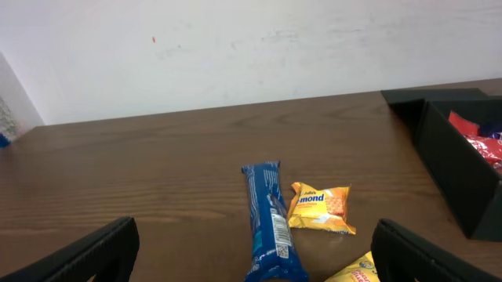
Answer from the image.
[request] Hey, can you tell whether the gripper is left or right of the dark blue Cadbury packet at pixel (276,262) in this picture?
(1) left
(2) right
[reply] (1) left
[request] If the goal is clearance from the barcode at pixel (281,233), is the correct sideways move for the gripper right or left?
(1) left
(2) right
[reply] (1) left
